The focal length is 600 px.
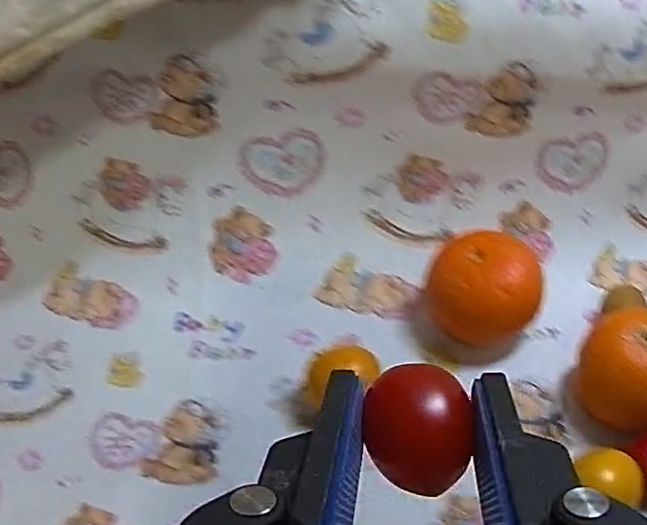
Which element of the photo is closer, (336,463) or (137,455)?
(336,463)

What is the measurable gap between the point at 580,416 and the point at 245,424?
0.131 meters

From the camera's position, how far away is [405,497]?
0.640 feet

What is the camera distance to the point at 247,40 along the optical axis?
0.691 ft

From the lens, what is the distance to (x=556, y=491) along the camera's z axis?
77 mm

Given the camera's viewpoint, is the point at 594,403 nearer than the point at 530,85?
Yes

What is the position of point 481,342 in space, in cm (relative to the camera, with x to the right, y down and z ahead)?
(6.3, 3.2, 23.1)

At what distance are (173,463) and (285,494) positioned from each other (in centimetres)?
14.2

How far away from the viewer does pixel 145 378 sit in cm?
23.7

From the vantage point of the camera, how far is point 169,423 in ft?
0.724

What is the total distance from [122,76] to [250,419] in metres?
0.143

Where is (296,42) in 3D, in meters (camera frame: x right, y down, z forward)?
(-0.011, -0.082, 0.211)

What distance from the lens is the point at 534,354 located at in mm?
240

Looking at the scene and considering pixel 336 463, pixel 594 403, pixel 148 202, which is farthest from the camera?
pixel 148 202

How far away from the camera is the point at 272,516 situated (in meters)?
0.075

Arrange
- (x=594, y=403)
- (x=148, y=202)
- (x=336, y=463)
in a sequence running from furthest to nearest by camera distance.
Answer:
(x=148, y=202) > (x=594, y=403) > (x=336, y=463)

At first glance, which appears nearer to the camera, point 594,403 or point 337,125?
point 594,403

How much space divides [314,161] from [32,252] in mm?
142

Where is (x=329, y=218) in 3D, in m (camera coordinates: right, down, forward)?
(0.003, -0.020, 0.268)

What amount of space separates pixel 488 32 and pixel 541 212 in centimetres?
9.8

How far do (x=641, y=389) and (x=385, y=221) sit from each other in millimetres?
134

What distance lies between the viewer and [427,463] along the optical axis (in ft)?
0.358

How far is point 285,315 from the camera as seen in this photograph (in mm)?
261
